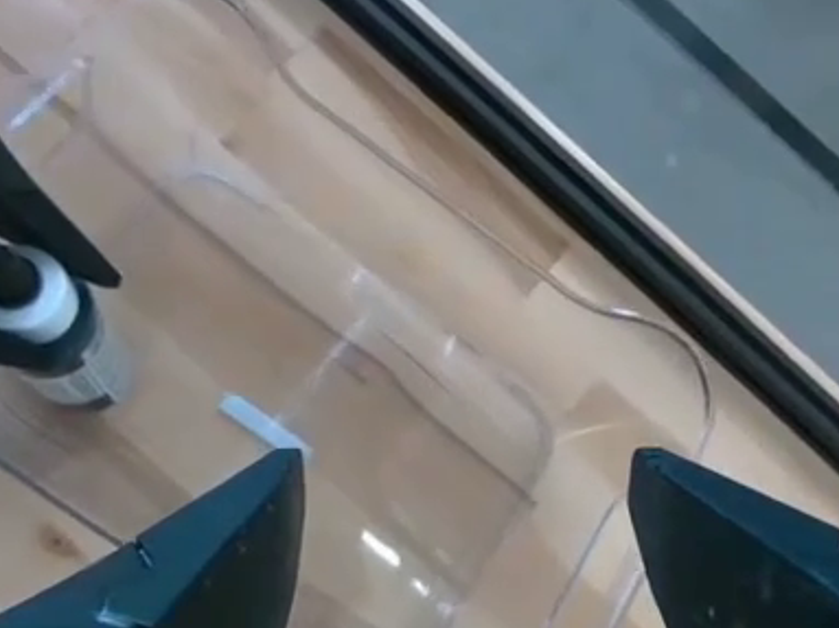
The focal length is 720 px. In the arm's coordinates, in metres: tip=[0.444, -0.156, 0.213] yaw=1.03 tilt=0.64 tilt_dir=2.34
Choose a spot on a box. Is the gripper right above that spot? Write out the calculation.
Box: pixel (380, 416)
Where the gripper would land: (350, 532)
Offset right in the image ~ 0.012 m
Offset up in the image ~ 0.053 m
Image right, in the arm's axes = (cos(yaw), sin(yaw)) = (cos(1.03), sin(1.03)) = (0.515, 0.857)
Image up, in the arm's axes = (-sin(yaw), cos(yaw)) = (-0.857, 0.515)
Move = offset right * image right + offset up * image up = 0.012 * (0.515, 0.857) + 0.053 * (-0.857, 0.515) = (-0.039, 0.038) m
Target = tip + move = (0.444, -0.156) + (-0.039, 0.038) = (0.405, -0.118) m
Length of the move = sqrt((-0.039)**2 + 0.038**2) = 0.054 m
Lined up (within 0.02 m)? 0.054 >= 0.02, so no
